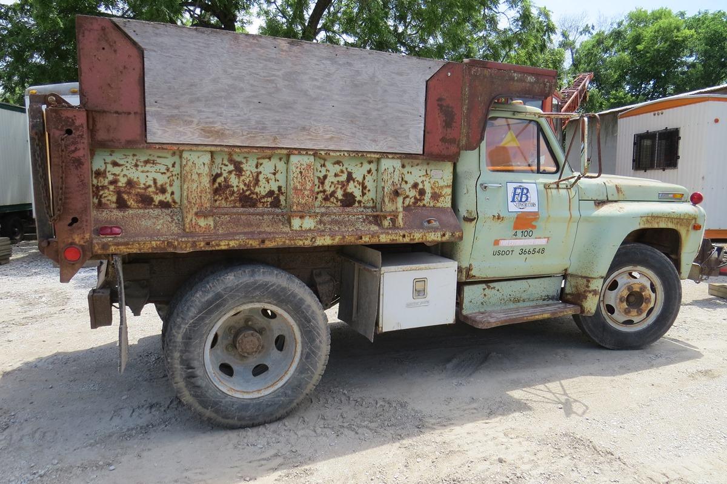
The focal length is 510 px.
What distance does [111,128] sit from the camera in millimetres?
3143

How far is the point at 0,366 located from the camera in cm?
467

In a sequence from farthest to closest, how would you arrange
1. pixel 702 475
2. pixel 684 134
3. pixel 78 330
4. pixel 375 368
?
pixel 684 134 > pixel 78 330 > pixel 375 368 > pixel 702 475

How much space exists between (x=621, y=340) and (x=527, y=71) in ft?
9.21

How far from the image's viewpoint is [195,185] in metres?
3.32

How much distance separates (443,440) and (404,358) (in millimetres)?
1512

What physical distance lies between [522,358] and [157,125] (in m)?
3.83

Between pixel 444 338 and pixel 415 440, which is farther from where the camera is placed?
pixel 444 338

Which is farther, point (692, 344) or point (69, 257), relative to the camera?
point (692, 344)

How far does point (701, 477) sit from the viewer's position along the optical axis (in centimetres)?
303

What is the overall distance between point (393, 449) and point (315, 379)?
0.78 meters

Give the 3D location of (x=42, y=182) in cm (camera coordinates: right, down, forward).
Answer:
(-188, -35, 299)

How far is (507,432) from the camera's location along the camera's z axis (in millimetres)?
3520

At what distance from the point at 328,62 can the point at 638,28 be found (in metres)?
29.7

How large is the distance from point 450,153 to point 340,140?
3.16 ft

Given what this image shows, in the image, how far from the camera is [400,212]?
394cm

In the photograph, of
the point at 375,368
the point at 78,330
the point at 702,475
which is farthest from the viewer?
the point at 78,330

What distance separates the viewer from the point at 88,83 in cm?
308

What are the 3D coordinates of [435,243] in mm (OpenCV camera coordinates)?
(595, 10, 4242)

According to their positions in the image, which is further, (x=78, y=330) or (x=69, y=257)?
(x=78, y=330)

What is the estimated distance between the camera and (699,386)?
4.29 metres

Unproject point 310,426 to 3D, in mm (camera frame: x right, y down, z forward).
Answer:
(-374, 1300, 3611)

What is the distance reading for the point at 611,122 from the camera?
11.7 m
